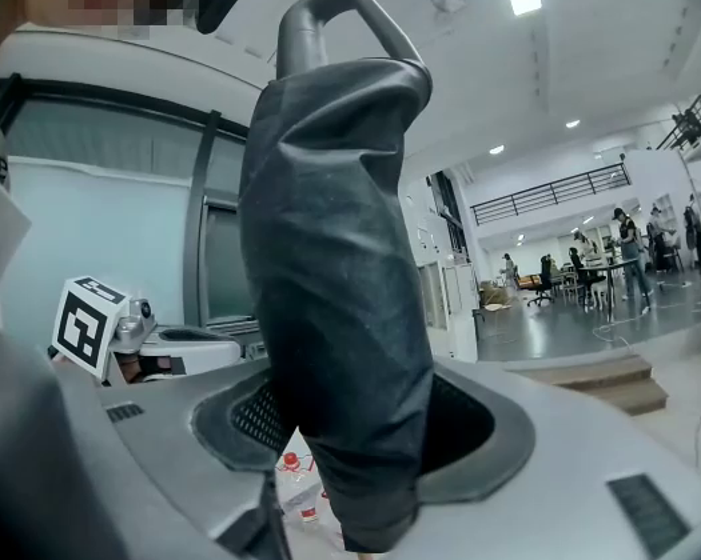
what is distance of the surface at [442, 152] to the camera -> 2.02 metres
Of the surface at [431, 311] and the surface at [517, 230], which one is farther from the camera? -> The surface at [517, 230]
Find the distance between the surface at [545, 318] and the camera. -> 2.74 metres
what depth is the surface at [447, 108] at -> 1.47 metres
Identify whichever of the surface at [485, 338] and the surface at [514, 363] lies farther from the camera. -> The surface at [485, 338]
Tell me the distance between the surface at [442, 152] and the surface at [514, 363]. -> 2.55 metres
